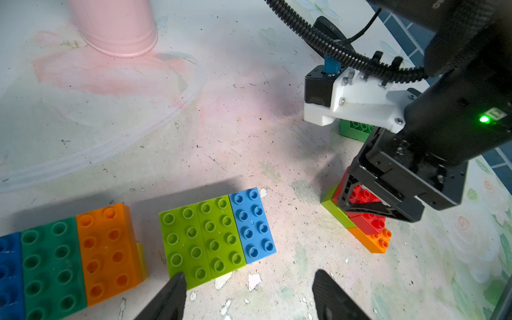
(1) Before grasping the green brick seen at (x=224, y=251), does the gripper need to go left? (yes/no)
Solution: Yes
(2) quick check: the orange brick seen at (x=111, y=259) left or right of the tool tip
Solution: Left
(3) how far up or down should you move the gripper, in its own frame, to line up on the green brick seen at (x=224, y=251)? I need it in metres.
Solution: Down 0.045 m
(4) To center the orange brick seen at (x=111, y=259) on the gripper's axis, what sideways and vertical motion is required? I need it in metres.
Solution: Left 0.107 m, down 0.030 m
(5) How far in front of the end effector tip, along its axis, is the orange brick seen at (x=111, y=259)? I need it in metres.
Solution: Approx. 0.032 m
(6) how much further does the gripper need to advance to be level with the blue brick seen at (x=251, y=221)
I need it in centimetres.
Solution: Approx. 7.3 cm
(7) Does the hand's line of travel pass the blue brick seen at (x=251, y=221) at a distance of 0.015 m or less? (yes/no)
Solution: No
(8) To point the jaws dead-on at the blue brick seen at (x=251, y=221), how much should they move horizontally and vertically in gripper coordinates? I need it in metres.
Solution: Right 0.001 m, down 0.032 m
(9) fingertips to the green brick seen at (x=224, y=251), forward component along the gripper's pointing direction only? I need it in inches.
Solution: Approx. 2.0 in
